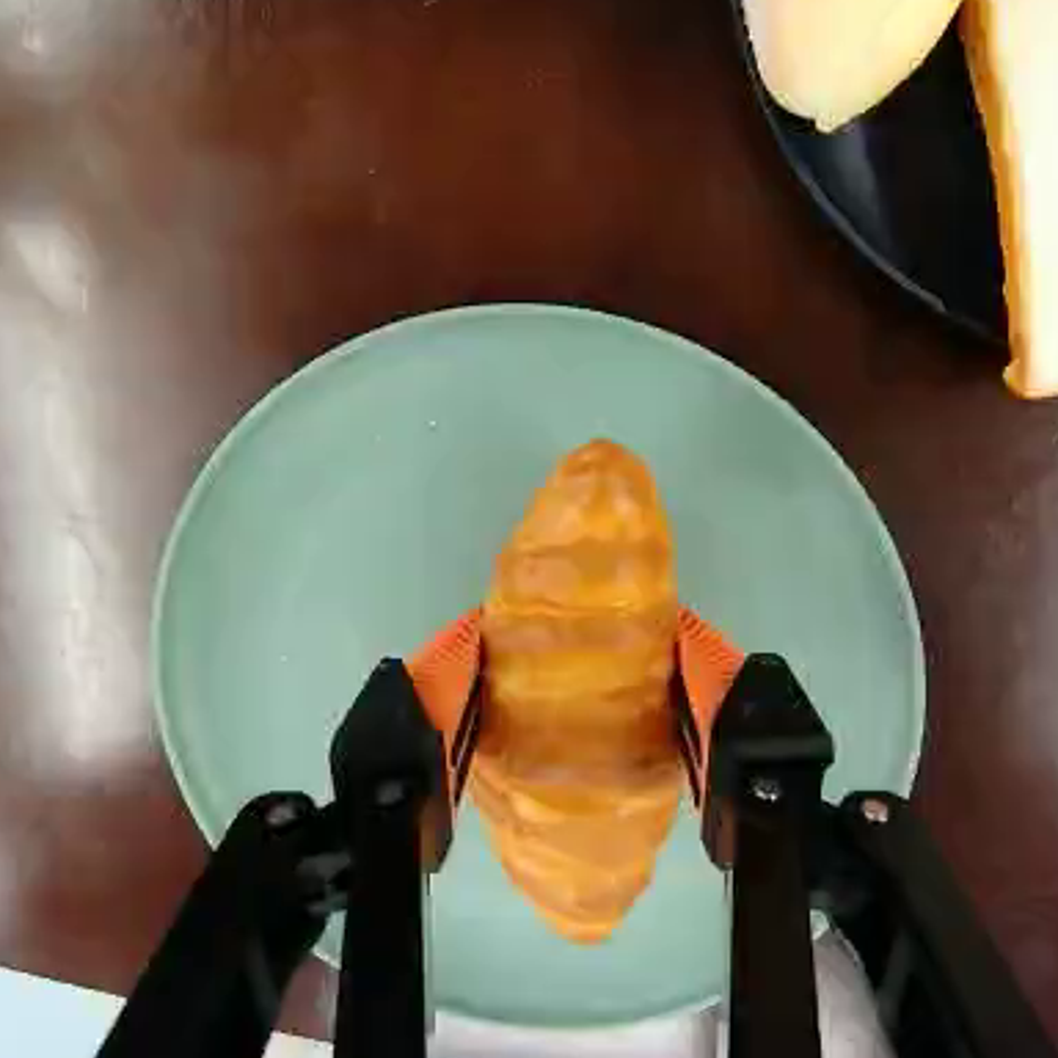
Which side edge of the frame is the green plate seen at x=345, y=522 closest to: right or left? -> left
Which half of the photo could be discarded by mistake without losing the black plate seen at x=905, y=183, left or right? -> left
